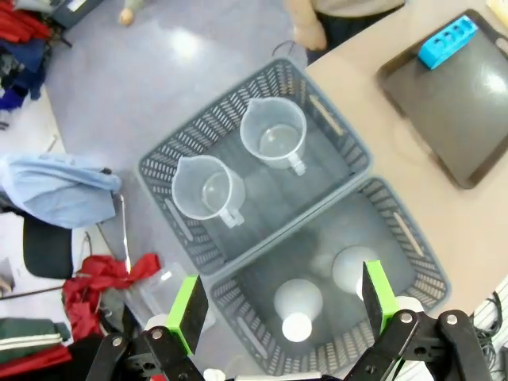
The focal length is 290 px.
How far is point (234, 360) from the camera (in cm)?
136.6
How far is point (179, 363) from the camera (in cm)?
8.0
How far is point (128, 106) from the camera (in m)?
1.656
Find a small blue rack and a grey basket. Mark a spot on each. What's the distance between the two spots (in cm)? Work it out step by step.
Small blue rack: pixel (452, 37), depth ≈ 42.4 cm
Grey basket: pixel (281, 198), depth ≈ 51.2 cm
Gap across the image ≈ 48.1 cm
Depth gap = 51.2 - 42.4 = 8.8 cm
Straight-line distance = √(gap across the image² + depth gap²) = √(48.1² + 8.8²) = 48.9 cm
